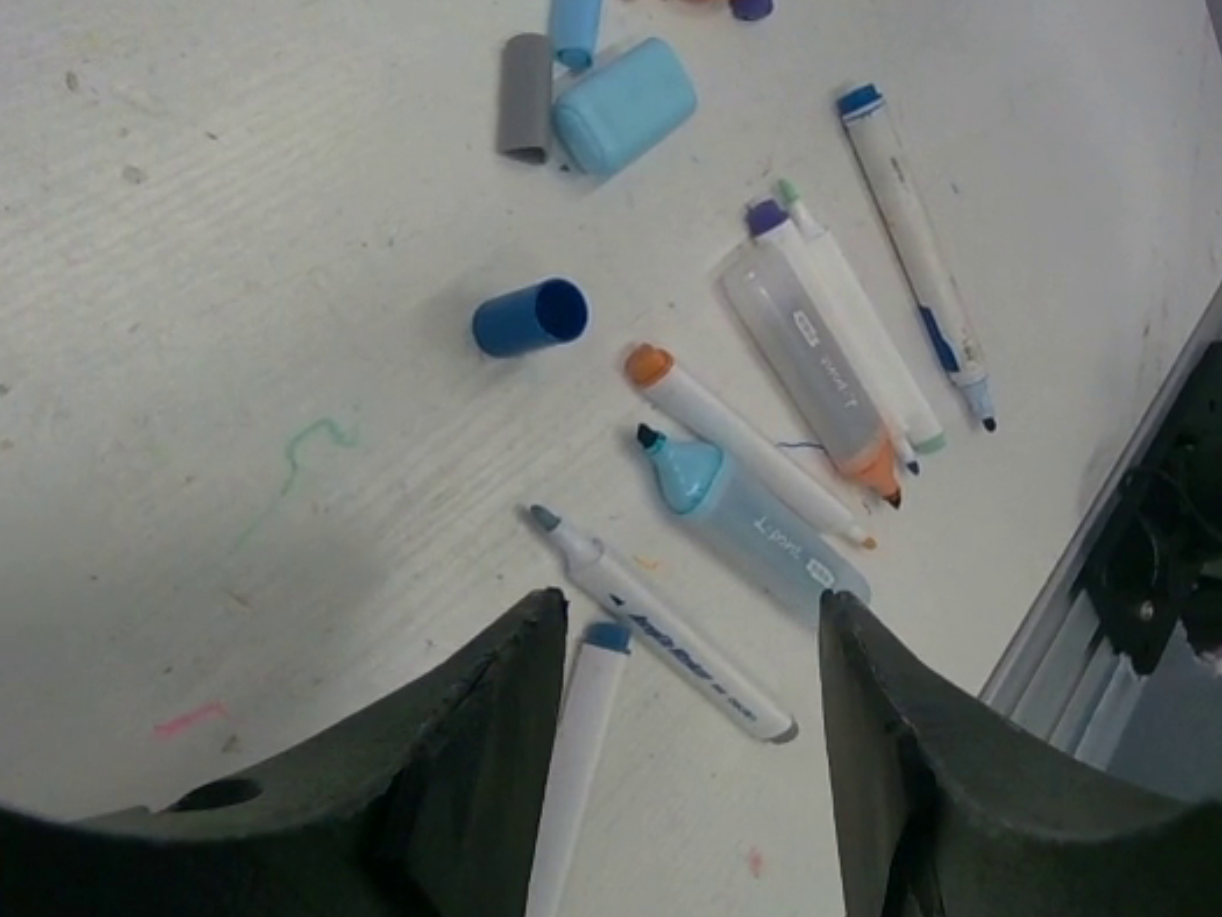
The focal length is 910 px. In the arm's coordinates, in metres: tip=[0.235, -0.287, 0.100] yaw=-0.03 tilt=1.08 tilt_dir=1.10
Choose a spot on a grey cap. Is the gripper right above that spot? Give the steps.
Grey cap: pixel (527, 84)
Going straight down, the gripper lands at: (465, 569)
Gap right in the picture ≈ 0.008 m
Gap up in the picture ≈ 0.121 m
Picture right, in the arm's axes = (cos(yaw), sin(yaw)) = (cos(-0.03), sin(-0.03)) = (1.000, -0.030)
Picture up, in the arm's axes = (-sin(yaw), cos(yaw)) = (0.030, 1.000)
Move = gap right × picture right + gap up × picture up = 0.008 × (1.000, -0.030) + 0.121 × (0.030, 1.000) = (0.012, 0.121) m
New position = tip + move = (0.235, -0.287) + (0.012, 0.121) = (0.247, -0.166) m
Distance to move = √(0.012² + 0.121²) = 0.122 m
Lined up (within 0.02 m)? 0.122 ≥ 0.02, so no
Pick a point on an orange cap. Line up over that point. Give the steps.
Orange cap: pixel (645, 368)
Going straight down, the gripper lands at: (465, 569)
Gap right in the picture ≈ 0.048 m
Gap up in the picture ≈ 0.053 m
Picture right, in the arm's axes = (cos(yaw), sin(yaw)) = (cos(-0.03), sin(-0.03)) = (1.000, -0.030)
Picture up, in the arm's axes = (-sin(yaw), cos(yaw)) = (0.030, 1.000)
Move = gap right × picture right + gap up × picture up = 0.048 × (1.000, -0.030) + 0.053 × (0.030, 1.000) = (0.050, 0.052) m
New position = tip + move = (0.235, -0.287) + (0.050, 0.052) = (0.285, -0.235) m
Distance to move = √(0.050² + 0.052²) = 0.072 m
Lined up before the move (within 0.02 m)? 0.072 ≥ 0.02, so no
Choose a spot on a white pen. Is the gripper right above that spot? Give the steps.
White pen: pixel (862, 108)
Going straight down, the gripper lands at: (465, 569)
Gap right in the picture ≈ 0.131 m
Gap up in the picture ≈ 0.151 m
Picture right, in the arm's axes = (cos(yaw), sin(yaw)) = (cos(-0.03), sin(-0.03)) = (1.000, -0.030)
Picture up, in the arm's axes = (-sin(yaw), cos(yaw)) = (0.030, 1.000)
Move = gap right × picture right + gap up × picture up = 0.131 × (1.000, -0.030) + 0.151 × (0.030, 1.000) = (0.136, 0.147) m
New position = tip + move = (0.235, -0.287) + (0.136, 0.147) = (0.371, -0.140) m
Distance to move = √(0.136² + 0.147²) = 0.200 m
Lined up (within 0.02 m)? 0.200 ≥ 0.02, so no
